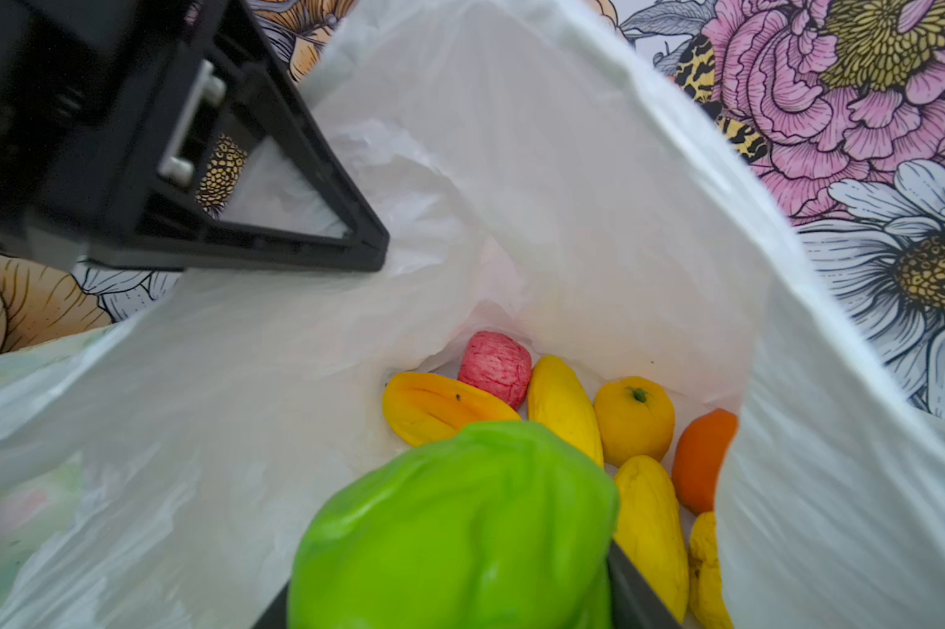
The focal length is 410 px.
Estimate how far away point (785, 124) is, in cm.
44.7
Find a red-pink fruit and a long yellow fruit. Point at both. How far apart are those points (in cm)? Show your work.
Red-pink fruit: at (496, 362), depth ≈ 33.8 cm
Long yellow fruit: at (558, 400), depth ≈ 30.9 cm
Offset across the image ≈ 5.0 cm
Depth offset = 33.8 - 30.9 = 2.9 cm
Distance = √(offset across the image² + depth offset²) = √(5.0² + 2.9²) = 5.8 cm
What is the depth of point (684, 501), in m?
0.278
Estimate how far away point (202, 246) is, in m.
0.102
